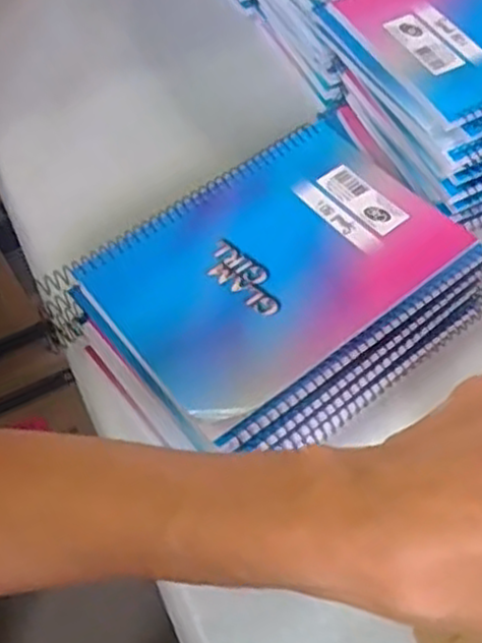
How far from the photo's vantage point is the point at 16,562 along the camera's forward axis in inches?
12.36

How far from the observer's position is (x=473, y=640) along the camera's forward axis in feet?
1.236

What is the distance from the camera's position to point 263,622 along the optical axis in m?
0.405

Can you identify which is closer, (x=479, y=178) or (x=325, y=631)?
(x=325, y=631)

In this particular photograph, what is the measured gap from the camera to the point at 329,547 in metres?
0.244

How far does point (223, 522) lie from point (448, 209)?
12.36 inches

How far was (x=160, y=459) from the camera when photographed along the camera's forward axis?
29.9cm

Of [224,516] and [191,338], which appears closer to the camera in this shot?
[224,516]

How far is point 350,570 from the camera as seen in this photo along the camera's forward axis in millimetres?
240

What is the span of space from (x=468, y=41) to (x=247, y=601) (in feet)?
1.197

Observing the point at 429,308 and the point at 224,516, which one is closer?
the point at 224,516

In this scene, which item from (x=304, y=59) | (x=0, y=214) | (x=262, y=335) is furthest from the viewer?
(x=0, y=214)

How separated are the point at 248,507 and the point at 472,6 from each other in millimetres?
406

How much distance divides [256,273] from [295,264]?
0.025 meters

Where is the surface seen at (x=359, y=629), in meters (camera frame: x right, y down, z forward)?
(0.059, 0.152, 0.392)

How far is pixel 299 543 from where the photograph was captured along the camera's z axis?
0.249m

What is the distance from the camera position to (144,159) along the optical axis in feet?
2.213

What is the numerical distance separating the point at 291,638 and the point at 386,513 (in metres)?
0.186

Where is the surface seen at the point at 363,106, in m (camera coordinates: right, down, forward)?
(0.094, -0.165, 0.582)

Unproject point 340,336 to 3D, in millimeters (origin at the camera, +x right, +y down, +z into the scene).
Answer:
(55, 8, 427)

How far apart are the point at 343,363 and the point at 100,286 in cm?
15.7

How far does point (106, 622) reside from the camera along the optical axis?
128.8 centimetres

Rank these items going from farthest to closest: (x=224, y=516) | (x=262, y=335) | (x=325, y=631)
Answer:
1. (x=262, y=335)
2. (x=325, y=631)
3. (x=224, y=516)
